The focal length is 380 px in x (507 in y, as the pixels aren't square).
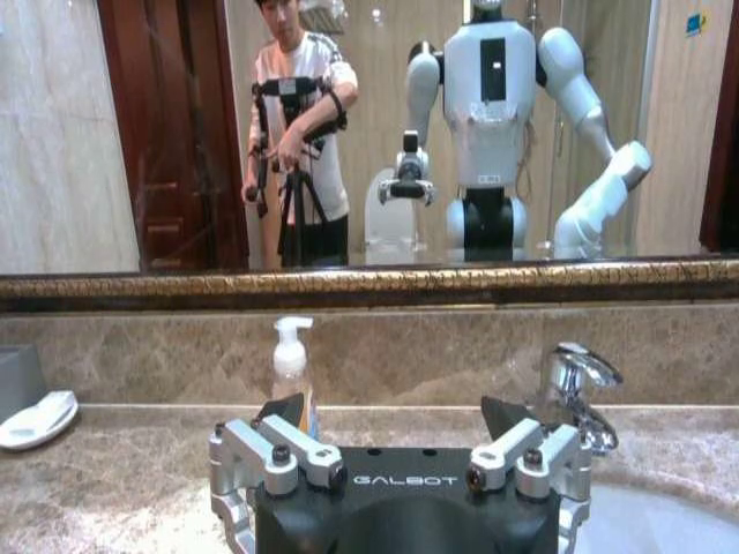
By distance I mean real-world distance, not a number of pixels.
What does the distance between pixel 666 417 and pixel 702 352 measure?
9.2 cm

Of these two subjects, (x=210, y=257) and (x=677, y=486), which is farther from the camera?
(x=210, y=257)

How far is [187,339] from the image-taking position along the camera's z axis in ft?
2.04

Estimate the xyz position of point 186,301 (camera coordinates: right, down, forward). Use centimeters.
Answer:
(-30.1, 2.6, 60.3)

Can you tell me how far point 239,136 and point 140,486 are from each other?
1665 mm

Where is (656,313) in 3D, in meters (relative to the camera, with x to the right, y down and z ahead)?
(0.418, 0.037, 0.553)

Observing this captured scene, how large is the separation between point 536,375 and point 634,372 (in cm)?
14.7

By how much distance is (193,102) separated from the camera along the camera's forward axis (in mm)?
1871

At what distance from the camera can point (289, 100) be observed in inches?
40.53

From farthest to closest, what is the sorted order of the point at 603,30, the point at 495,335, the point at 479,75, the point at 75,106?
the point at 603,30 > the point at 75,106 > the point at 479,75 > the point at 495,335

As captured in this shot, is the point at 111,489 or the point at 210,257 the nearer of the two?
the point at 111,489

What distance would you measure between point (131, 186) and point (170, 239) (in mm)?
834

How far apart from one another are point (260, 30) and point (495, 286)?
1.65 m

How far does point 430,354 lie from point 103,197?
110.1cm

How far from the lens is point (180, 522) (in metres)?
0.44

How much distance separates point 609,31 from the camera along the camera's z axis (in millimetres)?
2192

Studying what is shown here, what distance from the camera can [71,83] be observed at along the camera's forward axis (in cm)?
103.3

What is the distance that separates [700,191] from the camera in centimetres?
168.1

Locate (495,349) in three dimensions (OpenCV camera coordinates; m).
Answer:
(0.190, 0.080, 0.585)

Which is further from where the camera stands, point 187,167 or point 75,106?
point 187,167

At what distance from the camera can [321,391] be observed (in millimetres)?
624

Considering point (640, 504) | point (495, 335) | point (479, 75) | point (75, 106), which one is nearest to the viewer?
point (640, 504)

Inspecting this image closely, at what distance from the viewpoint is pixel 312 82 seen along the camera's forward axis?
1.03 m
